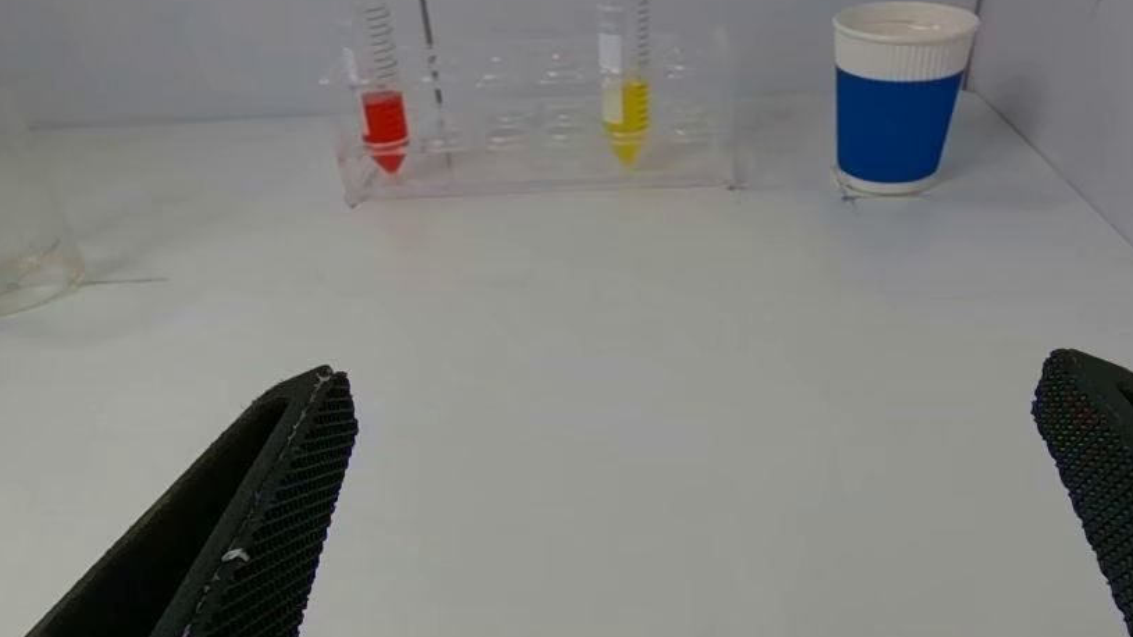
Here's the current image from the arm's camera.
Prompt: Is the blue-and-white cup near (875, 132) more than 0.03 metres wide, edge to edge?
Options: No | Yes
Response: Yes

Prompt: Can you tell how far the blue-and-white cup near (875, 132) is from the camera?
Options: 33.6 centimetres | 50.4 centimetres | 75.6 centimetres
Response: 50.4 centimetres

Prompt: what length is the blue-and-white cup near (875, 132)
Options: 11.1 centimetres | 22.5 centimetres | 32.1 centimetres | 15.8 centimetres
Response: 11.1 centimetres

